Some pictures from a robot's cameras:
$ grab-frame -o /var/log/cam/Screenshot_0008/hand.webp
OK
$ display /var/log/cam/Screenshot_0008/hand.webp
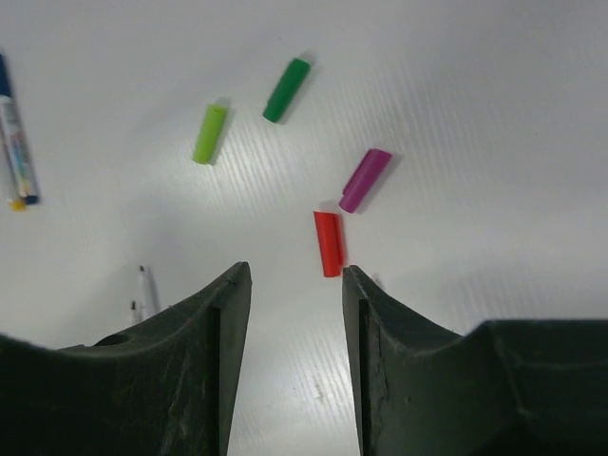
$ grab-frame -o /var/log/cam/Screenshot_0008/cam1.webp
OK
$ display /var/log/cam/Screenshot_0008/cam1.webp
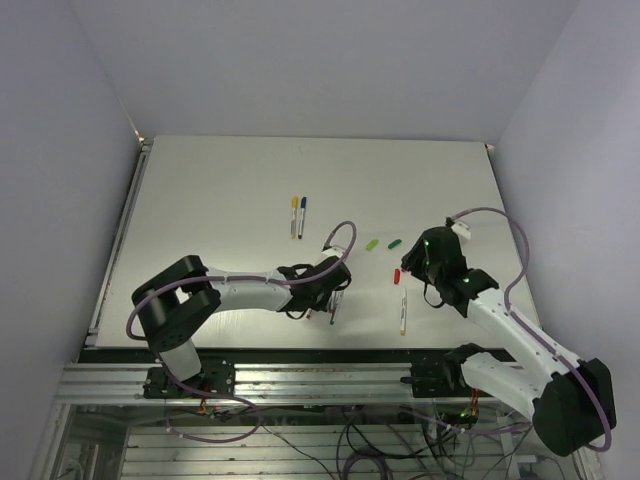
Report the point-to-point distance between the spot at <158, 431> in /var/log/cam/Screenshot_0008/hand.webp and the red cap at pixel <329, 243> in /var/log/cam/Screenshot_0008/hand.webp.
17.3 centimeters
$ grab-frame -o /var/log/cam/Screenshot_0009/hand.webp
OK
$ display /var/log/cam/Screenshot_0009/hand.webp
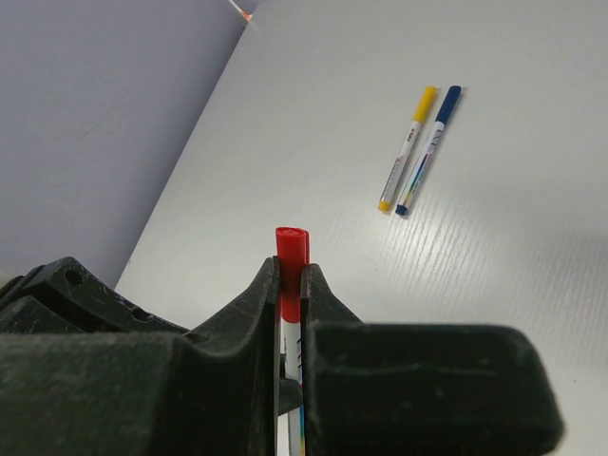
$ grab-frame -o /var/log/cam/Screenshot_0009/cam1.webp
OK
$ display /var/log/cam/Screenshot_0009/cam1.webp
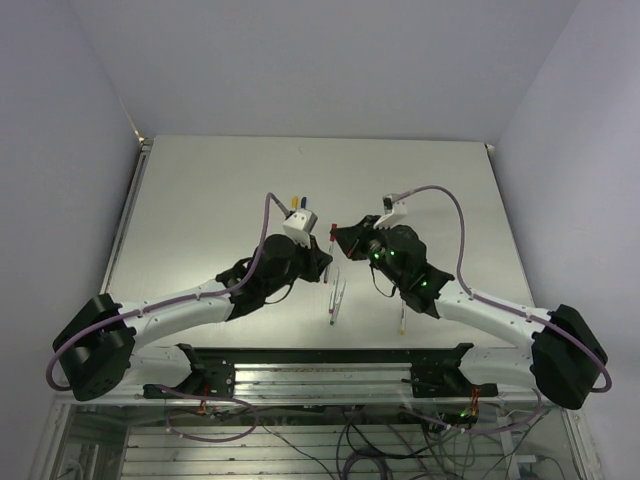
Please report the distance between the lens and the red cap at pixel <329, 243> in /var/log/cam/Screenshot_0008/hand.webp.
23.1 centimeters
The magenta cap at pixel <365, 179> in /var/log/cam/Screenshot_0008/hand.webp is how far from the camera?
21.8 centimeters
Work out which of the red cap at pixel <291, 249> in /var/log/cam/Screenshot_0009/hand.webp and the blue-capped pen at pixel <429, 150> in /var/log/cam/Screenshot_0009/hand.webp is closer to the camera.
the red cap
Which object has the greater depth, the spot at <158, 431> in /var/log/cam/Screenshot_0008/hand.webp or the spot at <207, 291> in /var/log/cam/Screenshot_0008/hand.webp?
the spot at <207, 291> in /var/log/cam/Screenshot_0008/hand.webp
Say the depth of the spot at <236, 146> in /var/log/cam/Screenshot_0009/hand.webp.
58.8 centimeters
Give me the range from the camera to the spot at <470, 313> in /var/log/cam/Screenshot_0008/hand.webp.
21.2 centimeters
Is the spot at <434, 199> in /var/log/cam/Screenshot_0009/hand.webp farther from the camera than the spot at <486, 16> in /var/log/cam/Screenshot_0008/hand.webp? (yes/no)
yes
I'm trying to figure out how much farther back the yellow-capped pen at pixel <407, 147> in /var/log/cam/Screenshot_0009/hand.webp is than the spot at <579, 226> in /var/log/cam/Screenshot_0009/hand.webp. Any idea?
11.1 centimeters
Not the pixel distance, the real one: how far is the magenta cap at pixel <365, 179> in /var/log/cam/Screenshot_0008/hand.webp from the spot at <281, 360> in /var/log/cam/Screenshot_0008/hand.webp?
13.8 centimeters
